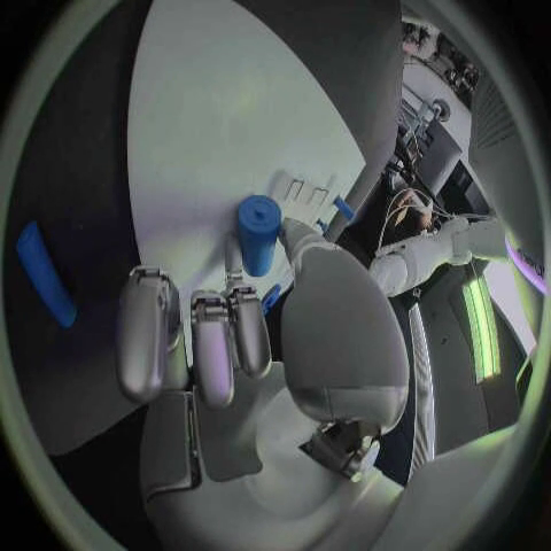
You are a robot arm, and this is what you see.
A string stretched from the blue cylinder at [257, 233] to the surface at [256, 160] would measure 4.3cm.
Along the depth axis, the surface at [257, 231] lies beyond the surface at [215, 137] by 4.5cm.
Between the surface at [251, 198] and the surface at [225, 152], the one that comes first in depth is the surface at [225, 152].
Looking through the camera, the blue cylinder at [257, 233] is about 11.2cm away.
